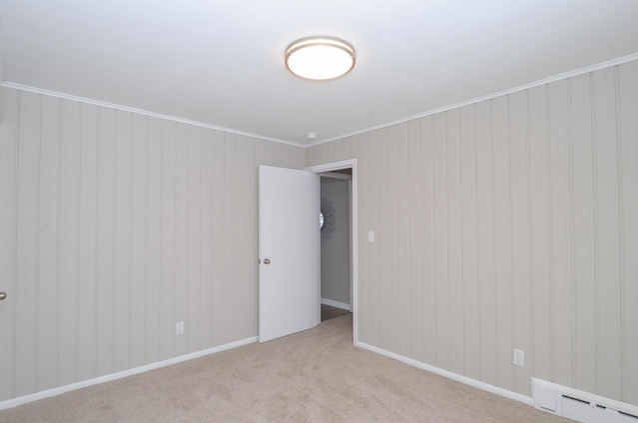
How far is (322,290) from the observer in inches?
236

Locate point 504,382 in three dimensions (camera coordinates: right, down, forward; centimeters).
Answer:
(144, 132, 269)

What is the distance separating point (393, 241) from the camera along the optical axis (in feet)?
11.5

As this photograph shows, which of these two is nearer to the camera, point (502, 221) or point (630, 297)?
point (630, 297)

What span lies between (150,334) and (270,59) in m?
2.64

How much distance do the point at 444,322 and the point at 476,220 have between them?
3.11 ft

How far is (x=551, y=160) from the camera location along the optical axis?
2498 mm

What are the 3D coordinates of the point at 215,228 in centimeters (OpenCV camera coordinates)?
(-110, 18, 369)

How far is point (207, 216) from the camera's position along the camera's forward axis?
11.9 feet

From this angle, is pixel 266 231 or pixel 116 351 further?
pixel 266 231

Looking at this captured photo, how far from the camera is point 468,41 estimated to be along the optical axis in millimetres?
1976

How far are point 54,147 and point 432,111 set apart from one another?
125 inches

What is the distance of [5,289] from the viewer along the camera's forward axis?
253cm

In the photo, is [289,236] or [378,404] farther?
[289,236]

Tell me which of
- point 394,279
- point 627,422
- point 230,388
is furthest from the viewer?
point 394,279

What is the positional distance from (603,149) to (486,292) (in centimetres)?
129

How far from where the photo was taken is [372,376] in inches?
120

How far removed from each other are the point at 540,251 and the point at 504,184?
0.56m

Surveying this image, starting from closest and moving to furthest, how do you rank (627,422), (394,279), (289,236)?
(627,422)
(394,279)
(289,236)

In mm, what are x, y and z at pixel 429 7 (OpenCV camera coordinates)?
(531, -976, 1666)

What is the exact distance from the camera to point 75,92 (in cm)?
273

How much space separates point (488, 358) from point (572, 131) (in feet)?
5.96

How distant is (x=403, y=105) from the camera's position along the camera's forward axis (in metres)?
3.04
